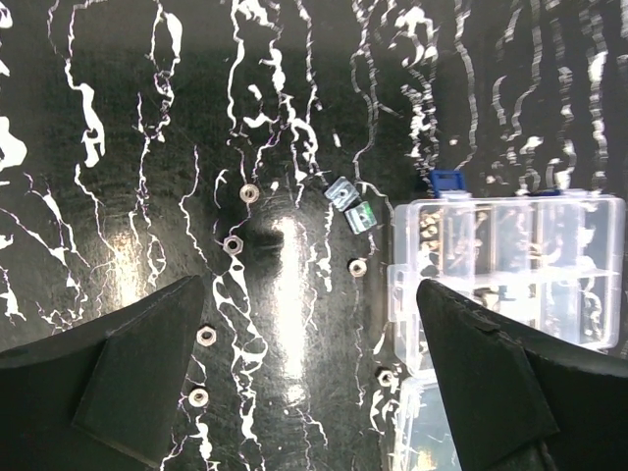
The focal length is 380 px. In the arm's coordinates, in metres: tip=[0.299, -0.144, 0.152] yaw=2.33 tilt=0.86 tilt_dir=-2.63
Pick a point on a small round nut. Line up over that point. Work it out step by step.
Small round nut: at (232, 244)
Spot straight below the gripper: (259, 256)
Offset right in the image ≈ -0.019 m
Offset up in the image ≈ 0.009 m
Image right, in the arm's axes = (cos(yaw), sin(yaw)) = (cos(2.33), sin(2.33)) = (-0.688, 0.725)
Image up, in the arm's axes = (-sin(yaw), cos(yaw)) = (-0.725, -0.688)
Move = offset right × image right + offset up × image up = -0.019 × (-0.688, 0.725) + 0.009 × (-0.725, -0.688) = (0.007, -0.020) m
Goal = tip + move = (0.299, -0.144) + (0.007, -0.020) = (0.306, -0.164) m
Distance to move = √(0.007² + (-0.020)²) = 0.021 m
Lined up before the move (within 0.02 m)? 0.021 ≥ 0.02, so no
